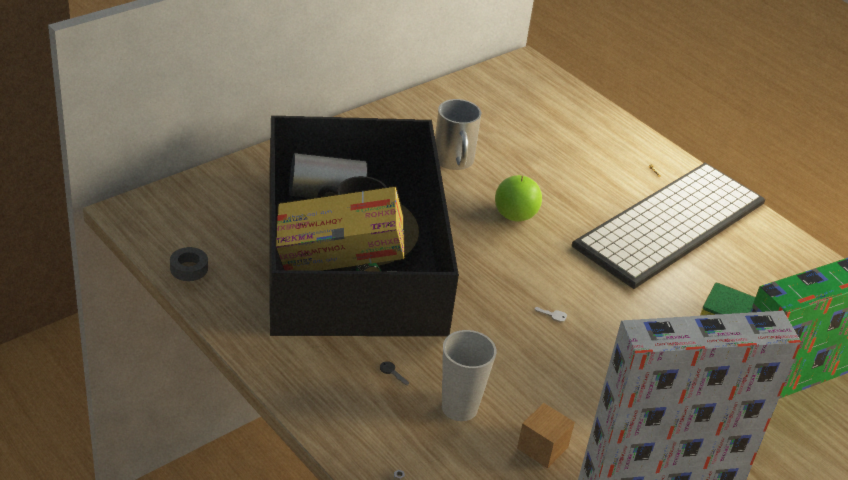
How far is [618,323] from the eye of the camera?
1.909m

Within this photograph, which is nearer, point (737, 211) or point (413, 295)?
point (413, 295)

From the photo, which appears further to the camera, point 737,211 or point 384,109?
point 384,109

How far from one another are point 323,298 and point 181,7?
1.672 ft

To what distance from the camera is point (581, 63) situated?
3.874 meters

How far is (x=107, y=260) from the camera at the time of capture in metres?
2.116

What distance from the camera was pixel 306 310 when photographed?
5.877ft

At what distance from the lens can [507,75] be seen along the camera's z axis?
2.417 m

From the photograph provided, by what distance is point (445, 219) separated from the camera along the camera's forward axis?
73.53 inches

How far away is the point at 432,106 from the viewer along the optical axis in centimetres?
231.0

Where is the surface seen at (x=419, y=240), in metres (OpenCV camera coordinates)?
(-0.007, 0.001, 2.008)

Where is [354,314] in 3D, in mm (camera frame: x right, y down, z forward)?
(-99, 106, 1805)

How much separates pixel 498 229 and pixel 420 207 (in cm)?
13.3

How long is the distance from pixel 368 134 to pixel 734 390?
80.3 cm

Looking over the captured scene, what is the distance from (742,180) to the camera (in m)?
3.482

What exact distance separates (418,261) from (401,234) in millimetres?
146

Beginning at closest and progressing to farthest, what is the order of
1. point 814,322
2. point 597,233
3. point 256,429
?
point 814,322, point 597,233, point 256,429
